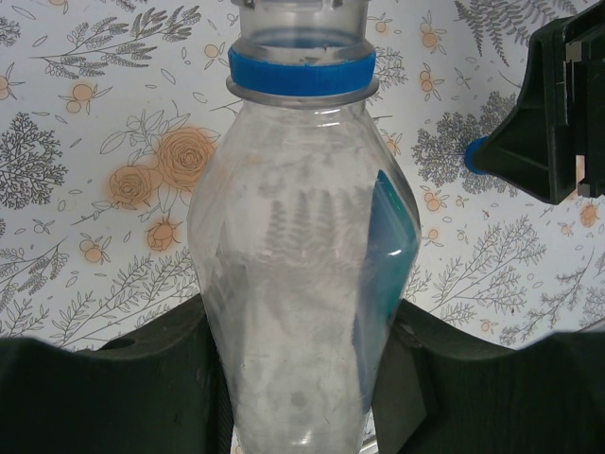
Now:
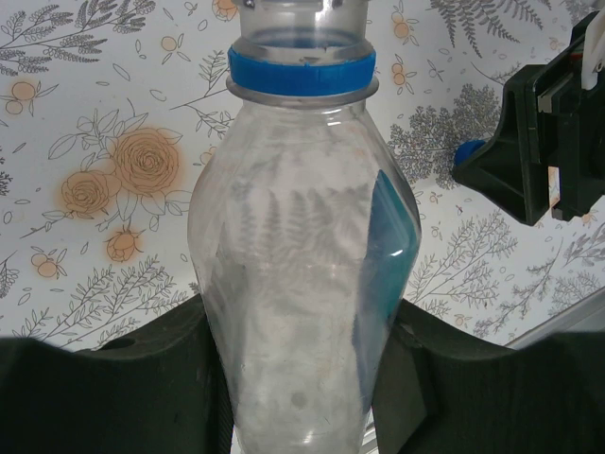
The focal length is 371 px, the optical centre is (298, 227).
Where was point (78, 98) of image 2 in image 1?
[129, 99]
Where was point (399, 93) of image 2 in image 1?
[426, 99]
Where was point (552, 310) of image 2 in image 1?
[583, 321]
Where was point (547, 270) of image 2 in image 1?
[578, 279]
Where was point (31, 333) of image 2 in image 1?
[76, 314]
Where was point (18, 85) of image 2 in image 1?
[78, 87]
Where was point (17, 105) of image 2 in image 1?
[76, 105]
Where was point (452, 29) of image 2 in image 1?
[479, 39]
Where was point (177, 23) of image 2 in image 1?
[219, 32]
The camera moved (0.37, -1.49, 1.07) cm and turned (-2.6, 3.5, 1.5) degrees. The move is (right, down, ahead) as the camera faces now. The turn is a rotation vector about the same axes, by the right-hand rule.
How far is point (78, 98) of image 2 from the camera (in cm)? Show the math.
In image 1: (129, 99)
Lens distortion: small
Corrected for the turn = (129, 99) rotated by (2.6, -3.5, -1.5) degrees = (94, 81)
Parallax in y = 81 - 98 = -17 px
Pixels from centre = 81 - 227 = -146 px
Depth = (focal length * move down - pixels from centre * move ahead) / parallax = (371 * (-1.49) - (-146) * 1.07) / (-17) = (-552.79 - (-156.22)) / (-17) = -396.57 / (-17) = 23.3 cm
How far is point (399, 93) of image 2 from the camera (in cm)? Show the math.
In image 1: (426, 99)
Lens distortion: small
Corrected for the turn = (426, 99) rotated by (2.6, -3.5, -1.5) degrees = (399, 79)
Parallax in y = 79 - 93 = -14 px
Pixels from centre = 79 - 227 = -148 px
Depth = (focal length * move down - pixels from centre * move ahead) / parallax = (371 * (-1.49) - (-148) * 1.07) / (-14) = (-552.79 - (-158.36)) / (-14) = -394.43 / (-14) = 28.2 cm
